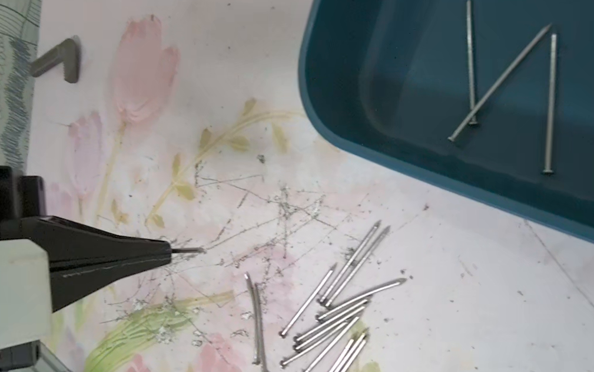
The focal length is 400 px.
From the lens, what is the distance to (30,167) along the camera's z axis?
56.6cm

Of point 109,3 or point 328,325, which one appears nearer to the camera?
point 328,325

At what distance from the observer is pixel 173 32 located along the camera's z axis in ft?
1.349

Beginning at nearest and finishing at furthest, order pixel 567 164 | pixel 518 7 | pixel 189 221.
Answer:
pixel 567 164, pixel 518 7, pixel 189 221

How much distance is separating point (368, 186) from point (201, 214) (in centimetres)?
16.9

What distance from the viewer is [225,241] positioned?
1.177 ft

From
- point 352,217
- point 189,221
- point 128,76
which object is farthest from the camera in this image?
point 128,76

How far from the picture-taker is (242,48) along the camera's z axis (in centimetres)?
36.2

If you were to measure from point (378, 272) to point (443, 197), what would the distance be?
0.064 meters

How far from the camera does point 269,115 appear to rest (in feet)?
1.117

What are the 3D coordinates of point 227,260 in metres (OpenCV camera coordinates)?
(-0.065, 0.065, 0.356)

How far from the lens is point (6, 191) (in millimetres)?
203

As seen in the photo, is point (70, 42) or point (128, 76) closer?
point (128, 76)

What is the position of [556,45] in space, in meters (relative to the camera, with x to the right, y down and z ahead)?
(0.139, -0.069, 0.236)

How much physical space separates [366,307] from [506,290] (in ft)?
0.293

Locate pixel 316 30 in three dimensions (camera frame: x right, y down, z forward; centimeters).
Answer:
(1.0, -8.4, 24.9)

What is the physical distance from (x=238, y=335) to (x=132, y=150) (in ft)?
0.754

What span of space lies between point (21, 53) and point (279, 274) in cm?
54.6

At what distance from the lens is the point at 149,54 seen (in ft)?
1.410

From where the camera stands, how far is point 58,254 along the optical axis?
0.195m

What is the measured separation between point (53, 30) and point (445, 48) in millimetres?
520

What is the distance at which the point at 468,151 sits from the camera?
0.831 feet

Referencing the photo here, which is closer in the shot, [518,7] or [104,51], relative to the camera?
[518,7]
